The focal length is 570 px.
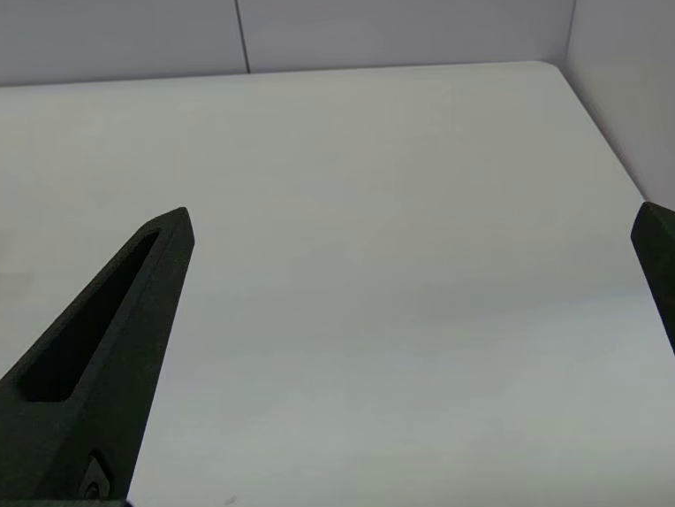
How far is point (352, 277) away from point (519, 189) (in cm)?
17.2

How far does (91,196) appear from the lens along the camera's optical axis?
0.518 m

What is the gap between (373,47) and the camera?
654 millimetres

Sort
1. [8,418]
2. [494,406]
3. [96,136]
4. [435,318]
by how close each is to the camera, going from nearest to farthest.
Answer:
[8,418]
[494,406]
[435,318]
[96,136]

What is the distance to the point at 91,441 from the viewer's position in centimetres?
7.8

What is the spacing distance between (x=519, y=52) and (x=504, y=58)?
0.059ft

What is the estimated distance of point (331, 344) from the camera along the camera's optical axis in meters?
0.360

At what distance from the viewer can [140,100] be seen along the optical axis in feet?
2.199

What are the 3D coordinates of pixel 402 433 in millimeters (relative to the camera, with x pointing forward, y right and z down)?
(309, 36, 97)

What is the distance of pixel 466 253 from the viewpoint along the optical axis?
1.369 feet

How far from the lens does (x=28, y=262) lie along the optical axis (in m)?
0.452

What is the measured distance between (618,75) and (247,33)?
0.395 m

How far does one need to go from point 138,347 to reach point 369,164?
44.4cm

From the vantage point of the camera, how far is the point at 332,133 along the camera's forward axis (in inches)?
22.57

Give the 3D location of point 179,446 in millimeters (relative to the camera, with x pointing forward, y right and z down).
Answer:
(315, -86, 105)

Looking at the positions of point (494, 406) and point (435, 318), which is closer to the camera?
point (494, 406)

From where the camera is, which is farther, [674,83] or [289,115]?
[289,115]

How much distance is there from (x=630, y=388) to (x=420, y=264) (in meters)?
0.159

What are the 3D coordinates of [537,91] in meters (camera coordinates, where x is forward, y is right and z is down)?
(0.614, 0.220, -0.177)

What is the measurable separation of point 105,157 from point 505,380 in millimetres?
443

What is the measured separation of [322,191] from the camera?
49.4 cm

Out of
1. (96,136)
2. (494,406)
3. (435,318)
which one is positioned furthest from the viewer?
(96,136)

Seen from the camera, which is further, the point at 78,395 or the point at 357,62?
the point at 357,62
